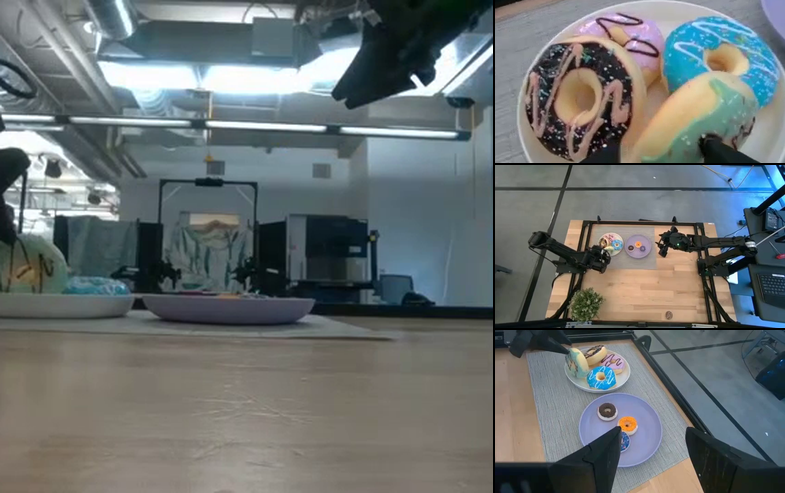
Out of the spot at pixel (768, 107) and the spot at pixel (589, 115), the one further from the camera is the spot at pixel (768, 107).
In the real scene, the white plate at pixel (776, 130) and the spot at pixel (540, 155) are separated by 15 centimeters, point to point.
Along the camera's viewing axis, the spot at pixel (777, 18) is 25 centimeters out.
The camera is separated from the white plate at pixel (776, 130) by 17 centimeters.
